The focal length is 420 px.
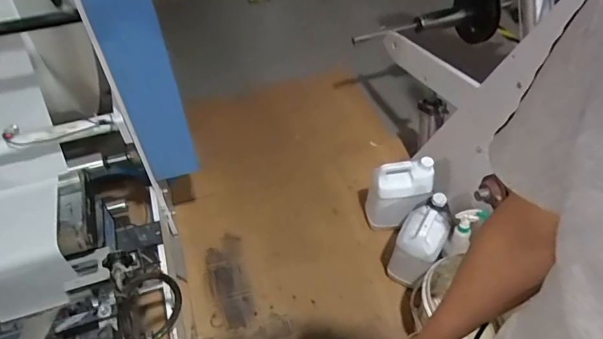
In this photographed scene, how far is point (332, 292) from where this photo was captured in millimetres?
1379

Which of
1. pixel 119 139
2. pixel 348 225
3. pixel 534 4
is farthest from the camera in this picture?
pixel 348 225

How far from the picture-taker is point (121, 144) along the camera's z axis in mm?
1146

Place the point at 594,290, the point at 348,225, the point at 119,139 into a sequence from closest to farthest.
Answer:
the point at 594,290
the point at 119,139
the point at 348,225

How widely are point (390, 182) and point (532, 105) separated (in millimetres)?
1075

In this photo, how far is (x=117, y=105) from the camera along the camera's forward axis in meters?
1.050

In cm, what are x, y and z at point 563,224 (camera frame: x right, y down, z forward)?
(13.0, 2.7, 21.2)

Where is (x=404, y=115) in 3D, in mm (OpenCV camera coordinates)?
(454, -237, 1872)

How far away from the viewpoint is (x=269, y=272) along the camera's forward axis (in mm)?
1396

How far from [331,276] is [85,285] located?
0.758 meters

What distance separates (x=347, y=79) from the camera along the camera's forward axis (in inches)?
80.92

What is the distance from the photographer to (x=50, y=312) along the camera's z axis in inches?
27.81

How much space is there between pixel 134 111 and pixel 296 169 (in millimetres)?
673

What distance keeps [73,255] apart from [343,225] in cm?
87.1

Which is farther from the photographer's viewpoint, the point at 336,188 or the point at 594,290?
the point at 336,188

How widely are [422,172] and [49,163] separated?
1.091m

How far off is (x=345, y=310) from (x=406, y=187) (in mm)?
443

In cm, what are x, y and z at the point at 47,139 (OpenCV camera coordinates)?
(-65.1, -7.8, 105.6)

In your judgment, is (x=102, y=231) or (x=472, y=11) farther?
(x=472, y=11)

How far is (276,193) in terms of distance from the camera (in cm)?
152.6

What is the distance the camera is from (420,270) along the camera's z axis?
1.302 m

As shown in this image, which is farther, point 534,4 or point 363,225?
point 363,225

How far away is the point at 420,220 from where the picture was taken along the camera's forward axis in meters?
1.221
